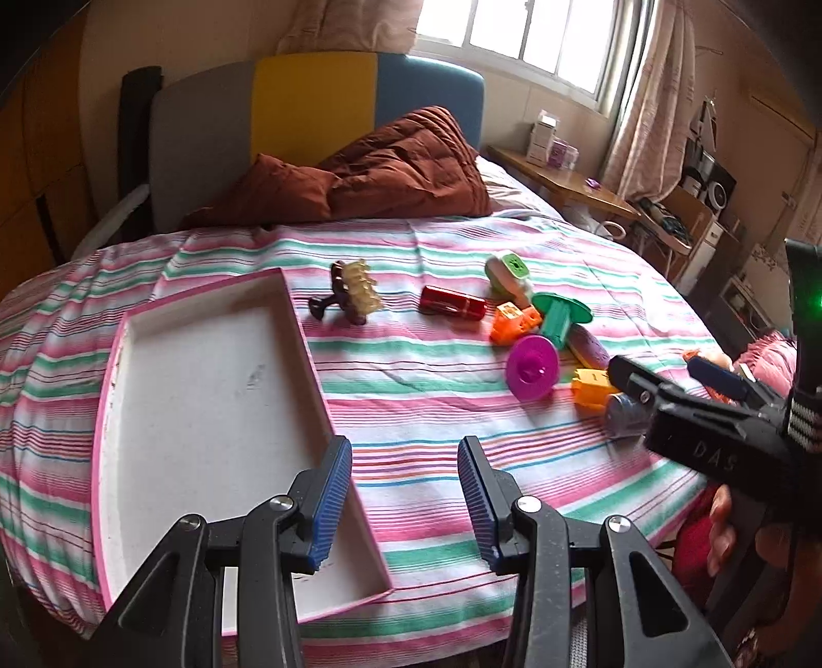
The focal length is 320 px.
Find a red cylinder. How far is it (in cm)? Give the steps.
Position in the image: (452, 303)
Opposite edges: (420, 298), (486, 309)
Span in pixels = √((486 − 420)² + (309 − 298)²) = 67 px
Physical span ≈ 7.1 cm
Distance from the camera = focal length × physical span / span in pixels = 320 × 7.1 / 67 = 33.9 cm
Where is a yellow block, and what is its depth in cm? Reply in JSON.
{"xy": [591, 386], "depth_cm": 25.7}
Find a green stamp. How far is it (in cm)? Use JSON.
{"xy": [560, 319], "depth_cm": 30.1}
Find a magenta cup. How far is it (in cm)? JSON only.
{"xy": [532, 368], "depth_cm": 26.6}
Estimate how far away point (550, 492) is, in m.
0.206
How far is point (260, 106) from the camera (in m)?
0.630
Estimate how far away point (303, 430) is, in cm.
21.4
